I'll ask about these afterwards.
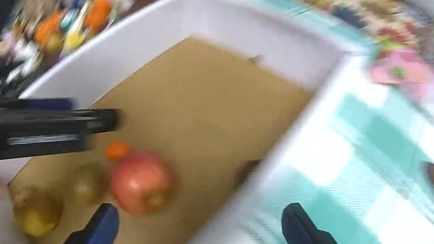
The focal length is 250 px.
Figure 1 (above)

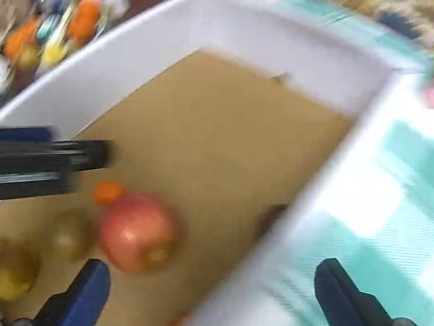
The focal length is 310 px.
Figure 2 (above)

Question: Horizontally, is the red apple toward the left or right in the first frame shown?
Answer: Left.

